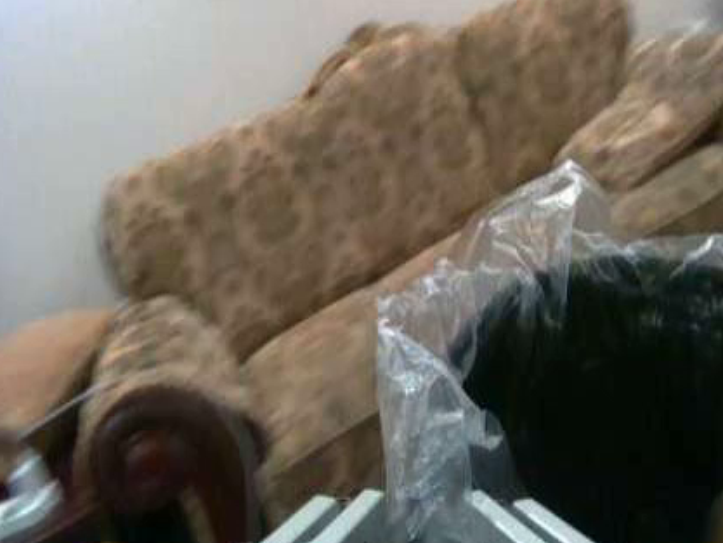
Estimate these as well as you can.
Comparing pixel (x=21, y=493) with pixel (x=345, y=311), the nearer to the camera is pixel (x=21, y=493).
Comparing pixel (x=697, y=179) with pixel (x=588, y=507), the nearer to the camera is pixel (x=588, y=507).
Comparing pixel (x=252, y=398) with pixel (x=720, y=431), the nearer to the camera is pixel (x=720, y=431).
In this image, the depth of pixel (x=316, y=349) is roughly 5.3 ft.
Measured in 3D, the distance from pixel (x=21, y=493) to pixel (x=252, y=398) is 1.8 ft.
